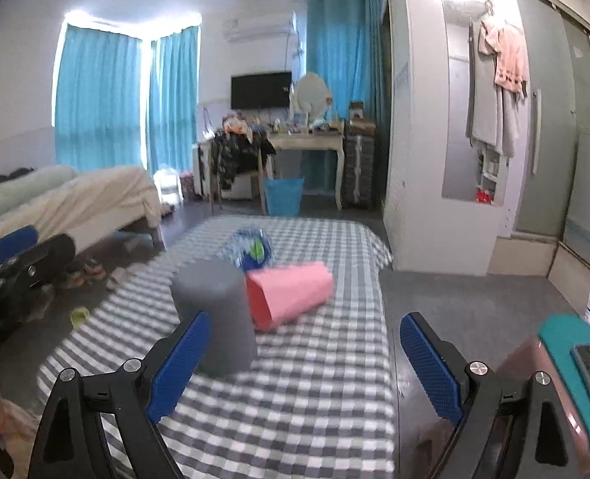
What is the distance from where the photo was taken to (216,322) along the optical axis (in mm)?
199

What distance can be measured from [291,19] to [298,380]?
10.558ft

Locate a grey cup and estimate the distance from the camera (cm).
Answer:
[216,316], 19.7 cm

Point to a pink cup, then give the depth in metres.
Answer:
(292, 295), 0.276 metres

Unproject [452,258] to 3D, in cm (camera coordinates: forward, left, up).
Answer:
(127.6, -89.1, -11.0)

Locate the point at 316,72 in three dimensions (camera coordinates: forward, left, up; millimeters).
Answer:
(2393, -211, 1820)

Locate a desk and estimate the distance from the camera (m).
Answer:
(306, 144), 2.332 m

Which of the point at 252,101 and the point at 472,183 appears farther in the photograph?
the point at 252,101

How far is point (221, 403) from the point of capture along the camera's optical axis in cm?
19.1

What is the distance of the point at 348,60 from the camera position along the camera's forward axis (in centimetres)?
226.1

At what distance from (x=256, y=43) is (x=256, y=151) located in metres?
1.67

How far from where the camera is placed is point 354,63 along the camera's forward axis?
225.5 centimetres

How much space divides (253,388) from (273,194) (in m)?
2.00

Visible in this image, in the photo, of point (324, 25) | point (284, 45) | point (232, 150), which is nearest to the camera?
point (232, 150)

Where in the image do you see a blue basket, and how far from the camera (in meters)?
[283,196], 2.141 meters

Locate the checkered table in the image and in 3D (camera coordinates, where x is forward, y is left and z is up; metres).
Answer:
(290, 421), at (0.177, 0.006, -0.151)

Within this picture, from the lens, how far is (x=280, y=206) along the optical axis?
85.88 inches

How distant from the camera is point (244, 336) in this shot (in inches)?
8.71

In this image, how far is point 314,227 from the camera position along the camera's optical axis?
58.2cm

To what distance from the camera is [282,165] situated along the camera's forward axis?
9.251 ft

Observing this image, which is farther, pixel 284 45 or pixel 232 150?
pixel 284 45

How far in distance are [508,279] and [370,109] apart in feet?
6.90

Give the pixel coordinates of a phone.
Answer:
(588, 383)
